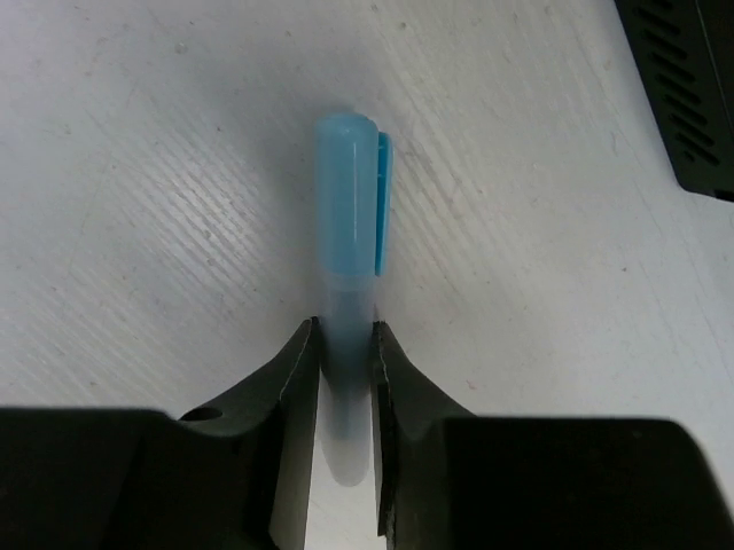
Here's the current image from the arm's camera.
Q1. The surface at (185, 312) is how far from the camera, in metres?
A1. 0.143 metres

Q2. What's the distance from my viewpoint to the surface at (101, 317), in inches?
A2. 5.5 inches

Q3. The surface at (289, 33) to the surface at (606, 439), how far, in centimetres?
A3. 12.0 centimetres

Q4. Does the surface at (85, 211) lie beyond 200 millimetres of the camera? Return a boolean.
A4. False

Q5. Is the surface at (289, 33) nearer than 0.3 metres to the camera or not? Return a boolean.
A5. True

